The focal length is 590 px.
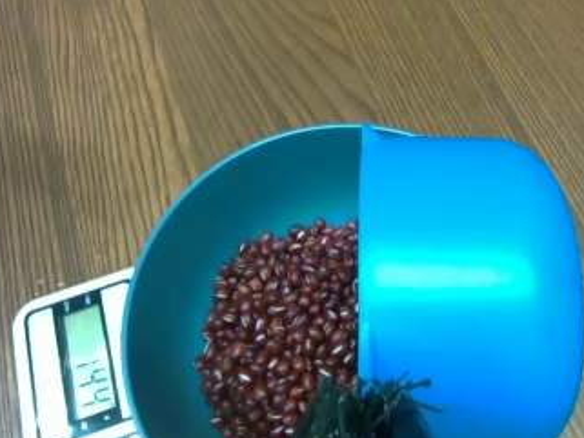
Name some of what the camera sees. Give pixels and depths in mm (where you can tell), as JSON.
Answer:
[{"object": "scoop", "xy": [466, 269]}, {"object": "bowl", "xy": [168, 289], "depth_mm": 250}]

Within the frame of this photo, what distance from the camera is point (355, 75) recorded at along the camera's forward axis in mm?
396

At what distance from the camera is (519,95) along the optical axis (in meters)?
0.388

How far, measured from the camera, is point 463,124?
14.90 inches

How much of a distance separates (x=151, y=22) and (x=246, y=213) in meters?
0.208

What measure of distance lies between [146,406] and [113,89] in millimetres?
239

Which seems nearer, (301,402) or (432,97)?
(301,402)

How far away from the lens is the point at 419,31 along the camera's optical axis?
0.413m

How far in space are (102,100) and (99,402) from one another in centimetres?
18.9

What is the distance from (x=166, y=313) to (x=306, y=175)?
0.283 ft

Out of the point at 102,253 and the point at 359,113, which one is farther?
the point at 359,113

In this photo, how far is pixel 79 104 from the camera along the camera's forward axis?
389mm

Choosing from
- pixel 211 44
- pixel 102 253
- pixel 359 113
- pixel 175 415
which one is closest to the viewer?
pixel 175 415

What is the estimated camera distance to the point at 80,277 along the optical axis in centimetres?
33.9

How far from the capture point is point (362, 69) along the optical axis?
1.307 ft

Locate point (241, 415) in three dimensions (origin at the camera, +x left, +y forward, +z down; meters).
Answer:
(0.020, 0.254, 0.082)

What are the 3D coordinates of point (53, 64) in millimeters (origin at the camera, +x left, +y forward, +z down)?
(151, 403, -100)

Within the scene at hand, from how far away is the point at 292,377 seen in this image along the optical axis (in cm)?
25.2
